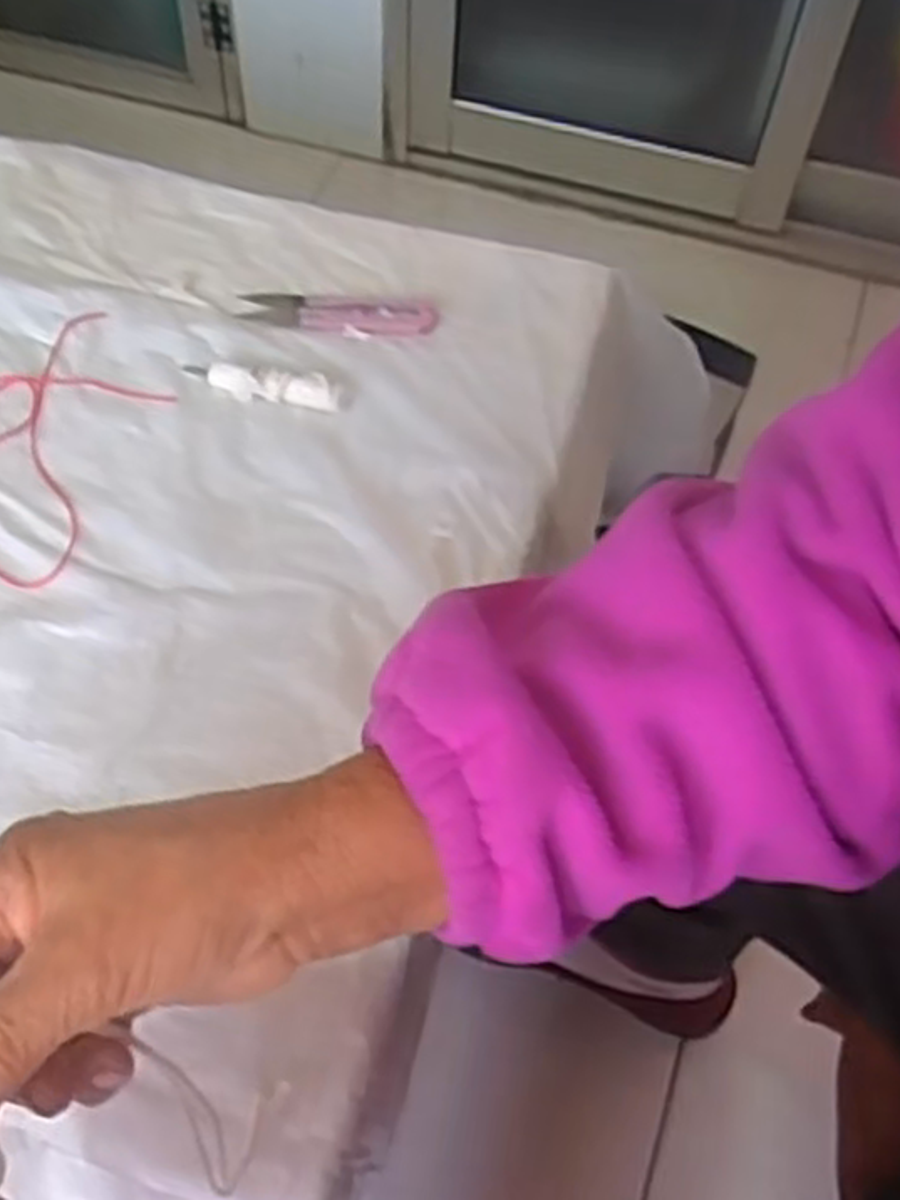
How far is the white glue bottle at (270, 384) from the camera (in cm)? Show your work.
Edges: (184, 372), (340, 395)
True size across the view ≈ 7.7 cm
Apparent size = √((340 − 184)² + (395 − 372)²) = 158 px
Focal length ≈ 1140 px
Depth = focal length × true size ÷ apparent size = 1140 × 7.7 ÷ 158 = 55.6 cm
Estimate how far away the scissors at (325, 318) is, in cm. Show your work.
Edges: (237, 312), (439, 319)
True size across the view ≈ 10.4 cm
Apparent size = √((439 − 237)² + (319 − 312)²) = 202 px
Depth = focal length × true size ÷ apparent size = 1140 × 10.4 ÷ 202 = 58.7 cm
